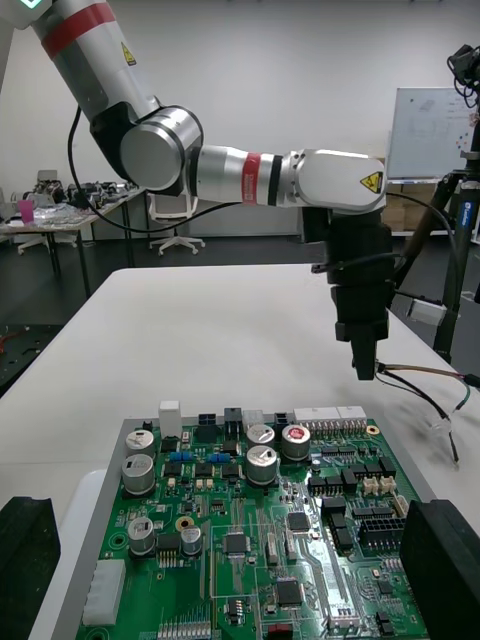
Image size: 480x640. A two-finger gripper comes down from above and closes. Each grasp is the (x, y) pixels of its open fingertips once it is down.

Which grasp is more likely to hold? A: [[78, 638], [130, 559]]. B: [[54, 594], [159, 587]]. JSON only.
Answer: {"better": "B", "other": "slips"}

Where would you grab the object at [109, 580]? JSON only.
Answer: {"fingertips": [[66, 595], [146, 594]]}

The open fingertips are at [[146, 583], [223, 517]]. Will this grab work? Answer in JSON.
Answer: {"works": true}

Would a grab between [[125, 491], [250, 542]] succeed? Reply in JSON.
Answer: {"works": false, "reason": "slips"}

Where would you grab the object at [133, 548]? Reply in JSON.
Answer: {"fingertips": [[81, 551], [248, 538]]}

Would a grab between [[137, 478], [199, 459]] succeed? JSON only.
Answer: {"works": false, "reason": "finger_hits_object"}

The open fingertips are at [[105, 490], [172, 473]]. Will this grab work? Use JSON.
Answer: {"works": true}

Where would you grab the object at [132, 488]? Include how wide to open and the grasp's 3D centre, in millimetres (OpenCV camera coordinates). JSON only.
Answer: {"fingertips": [[104, 490], [173, 473]], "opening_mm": 40, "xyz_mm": [-55, 93, 227]}

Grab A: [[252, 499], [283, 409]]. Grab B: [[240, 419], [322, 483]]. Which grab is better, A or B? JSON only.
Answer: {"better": "A", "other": "blocked"}

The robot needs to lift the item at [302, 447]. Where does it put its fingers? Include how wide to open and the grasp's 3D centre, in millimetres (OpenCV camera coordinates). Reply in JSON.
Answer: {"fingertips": [[224, 466], [314, 436]], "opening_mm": 65, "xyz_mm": [24, 83, 249]}

